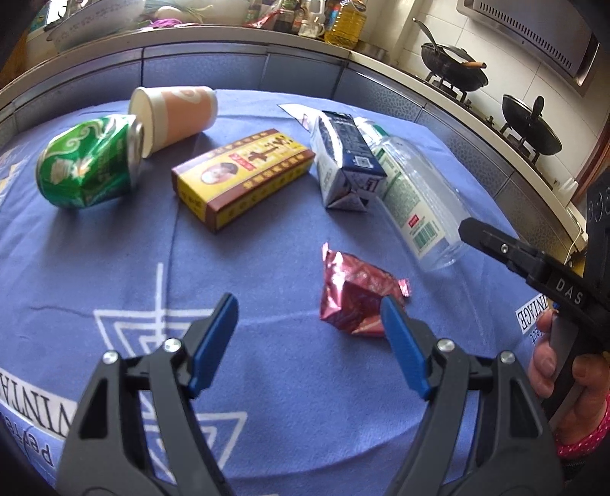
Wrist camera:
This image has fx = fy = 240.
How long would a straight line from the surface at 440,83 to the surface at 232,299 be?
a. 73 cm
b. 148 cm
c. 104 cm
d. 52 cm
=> c. 104 cm
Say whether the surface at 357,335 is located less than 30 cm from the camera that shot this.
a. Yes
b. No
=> a. Yes
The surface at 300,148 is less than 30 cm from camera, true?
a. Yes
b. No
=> a. Yes
